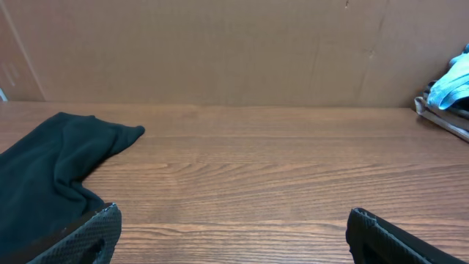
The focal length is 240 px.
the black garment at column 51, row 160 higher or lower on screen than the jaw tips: Higher.
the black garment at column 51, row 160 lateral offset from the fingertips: Left by 27.2 centimeters.
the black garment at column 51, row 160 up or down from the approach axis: Down.
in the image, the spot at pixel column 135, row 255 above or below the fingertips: Below.
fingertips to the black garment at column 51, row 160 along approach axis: 22.4 centimeters.
